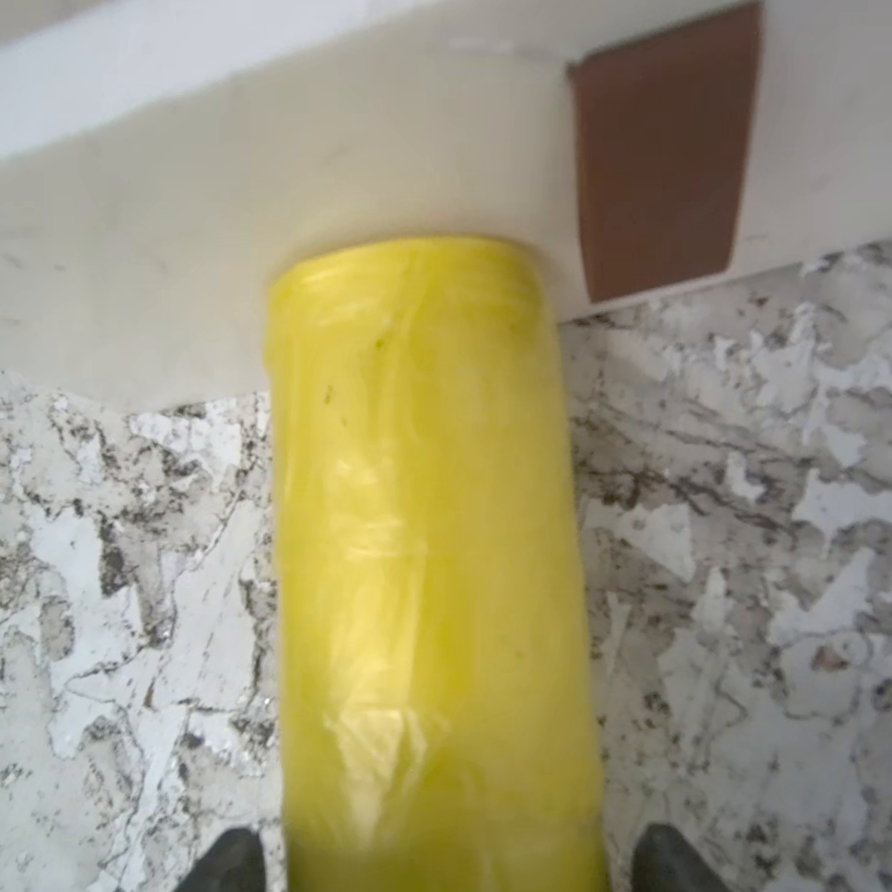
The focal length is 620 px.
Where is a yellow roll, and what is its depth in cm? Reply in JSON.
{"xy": [435, 692], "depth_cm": 8.4}
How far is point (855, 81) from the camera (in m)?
0.08
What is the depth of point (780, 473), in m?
0.12
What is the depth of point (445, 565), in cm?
8.7
